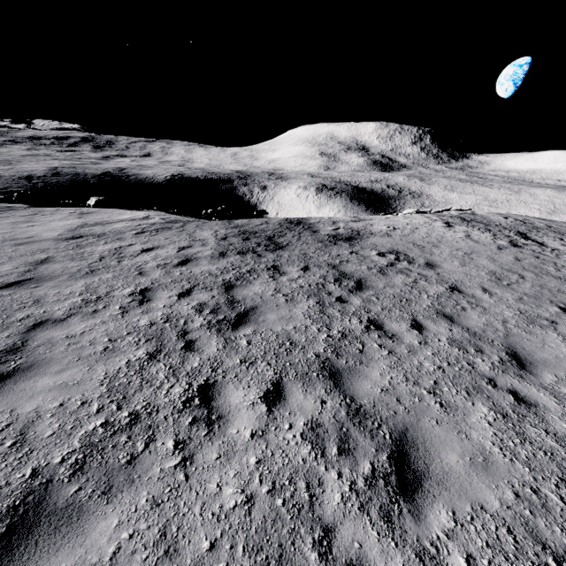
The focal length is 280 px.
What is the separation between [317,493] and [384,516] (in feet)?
2.30

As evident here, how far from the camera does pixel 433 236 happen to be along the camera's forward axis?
16.0 metres

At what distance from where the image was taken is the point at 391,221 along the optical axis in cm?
1972

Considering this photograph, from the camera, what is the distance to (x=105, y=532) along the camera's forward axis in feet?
8.66

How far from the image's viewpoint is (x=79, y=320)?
5.90 metres

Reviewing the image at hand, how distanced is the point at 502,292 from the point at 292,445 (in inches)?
353

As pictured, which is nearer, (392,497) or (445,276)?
(392,497)

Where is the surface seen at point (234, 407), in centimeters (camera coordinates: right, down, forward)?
(-70, 181, 411)

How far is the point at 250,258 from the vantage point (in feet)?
33.8

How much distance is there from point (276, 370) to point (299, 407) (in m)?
0.86

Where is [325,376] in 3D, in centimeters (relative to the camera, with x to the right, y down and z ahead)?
(74, 161, 488)

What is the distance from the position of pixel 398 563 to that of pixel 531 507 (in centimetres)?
178

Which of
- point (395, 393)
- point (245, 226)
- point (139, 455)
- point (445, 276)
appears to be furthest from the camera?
point (245, 226)

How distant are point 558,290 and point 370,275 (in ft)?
20.9

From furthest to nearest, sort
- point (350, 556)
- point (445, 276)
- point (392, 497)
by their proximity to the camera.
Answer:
point (445, 276) → point (392, 497) → point (350, 556)

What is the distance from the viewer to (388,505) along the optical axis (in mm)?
3045

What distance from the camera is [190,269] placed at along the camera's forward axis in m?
8.97

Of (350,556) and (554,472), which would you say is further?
(554,472)

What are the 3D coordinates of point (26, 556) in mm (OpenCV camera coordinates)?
(-2195, 2346, 2426)

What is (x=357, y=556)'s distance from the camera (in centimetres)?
261

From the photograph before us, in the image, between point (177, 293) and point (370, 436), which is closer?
point (370, 436)

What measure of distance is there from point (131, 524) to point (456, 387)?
4.97 m

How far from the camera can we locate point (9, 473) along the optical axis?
119 inches
